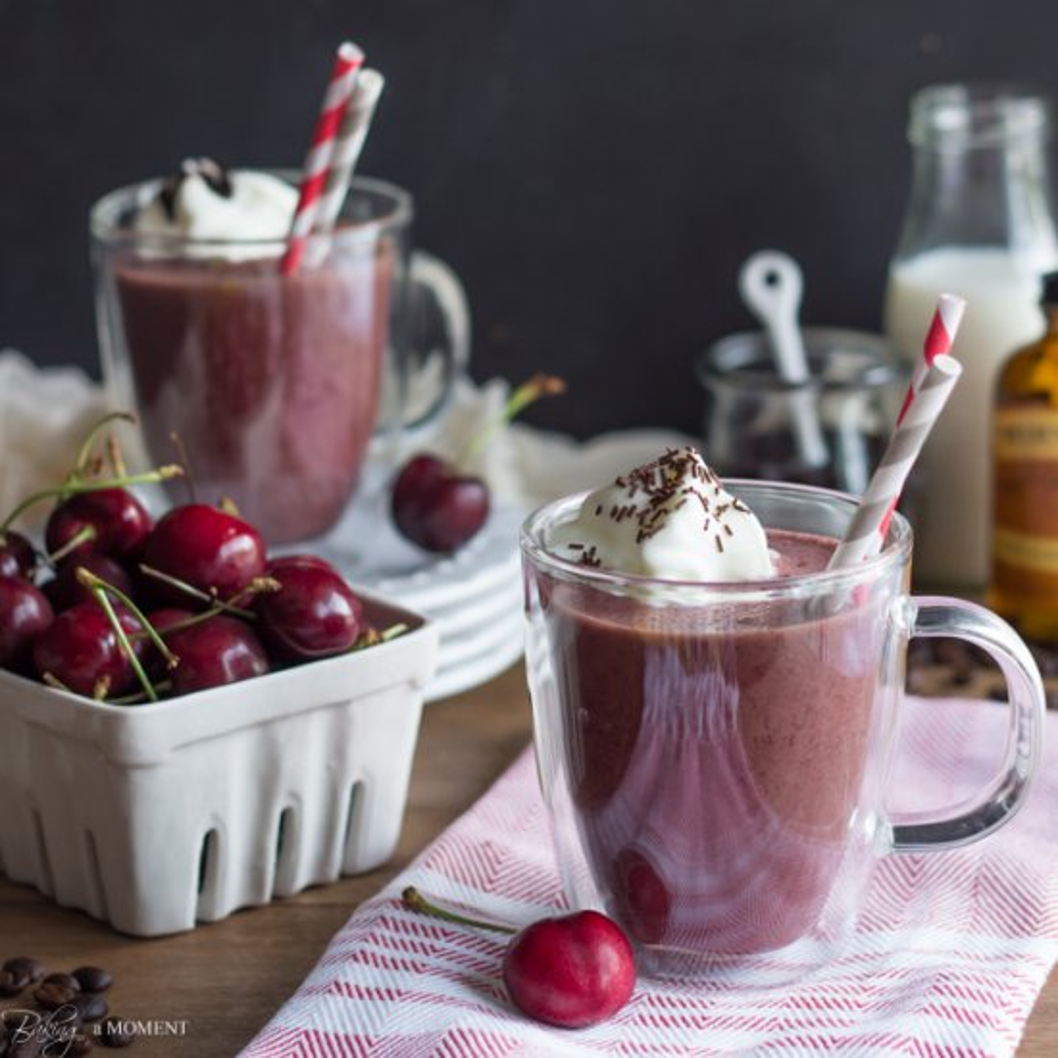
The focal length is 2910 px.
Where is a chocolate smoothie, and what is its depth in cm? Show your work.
Pixel: (714, 751)
Endpoints: (722, 951), (768, 535)
Size in pixels = √((768 - 722)² + (951 - 535)²) = 419 px
Actual size ≈ 8.8 cm
Distance = focal length × actual size / size in pixels = 2910 × 8.8 / 419 = 61.1 cm
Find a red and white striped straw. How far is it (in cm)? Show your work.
Pixel: (905, 437)
Endpoints: (853, 564), (962, 301)
Size in pixels = √((962 - 853)² + (564 - 301)²) = 285 px
Actual size ≈ 5.9 cm
Distance = focal length × actual size / size in pixels = 2910 × 5.9 / 285 = 60.2 cm
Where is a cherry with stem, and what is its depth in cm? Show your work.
Pixel: (558, 964)
Endpoints: (404, 903), (631, 991)
Size in pixels = √((631 - 404)² + (991 - 903)²) = 243 px
Actual size ≈ 5.0 cm
Distance = focal length × actual size / size in pixels = 2910 × 5.0 / 243 = 59.9 cm
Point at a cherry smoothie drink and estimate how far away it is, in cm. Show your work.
Pixel: (737, 710)
Endpoints: (649, 464), (822, 960)
Size in pixels = √((822 - 649)² + (960 - 464)²) = 525 px
Actual size ≈ 11.2 cm
Distance = focal length × actual size / size in pixels = 2910 × 11.2 / 525 = 62.1 cm
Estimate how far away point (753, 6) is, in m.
0.94
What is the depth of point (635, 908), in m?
0.64
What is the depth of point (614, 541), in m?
0.61
